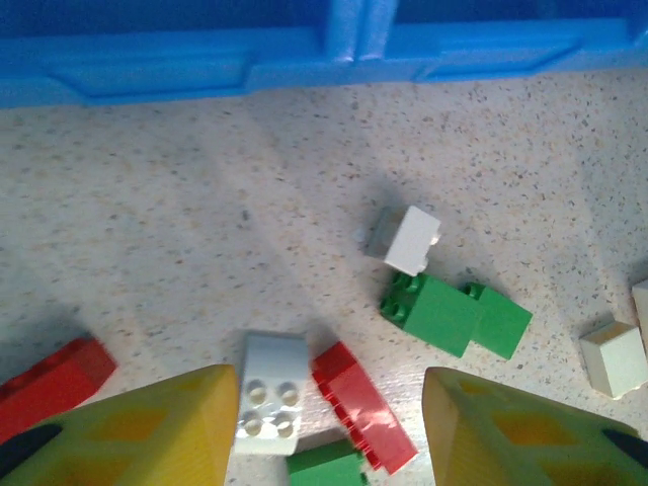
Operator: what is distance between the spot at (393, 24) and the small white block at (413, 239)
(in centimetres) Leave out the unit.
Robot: 9.6
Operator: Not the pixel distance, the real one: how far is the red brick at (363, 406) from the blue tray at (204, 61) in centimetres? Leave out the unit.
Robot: 17.2
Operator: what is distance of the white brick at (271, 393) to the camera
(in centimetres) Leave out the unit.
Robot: 19.7
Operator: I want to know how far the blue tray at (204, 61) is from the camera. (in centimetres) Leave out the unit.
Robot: 15.3
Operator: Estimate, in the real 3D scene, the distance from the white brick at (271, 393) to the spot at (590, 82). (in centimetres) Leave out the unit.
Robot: 27.1
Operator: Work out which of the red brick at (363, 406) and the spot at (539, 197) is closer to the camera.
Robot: red brick at (363, 406)
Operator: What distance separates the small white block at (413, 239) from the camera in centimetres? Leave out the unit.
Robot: 19.6
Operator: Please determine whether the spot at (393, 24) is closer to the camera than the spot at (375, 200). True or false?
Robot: True
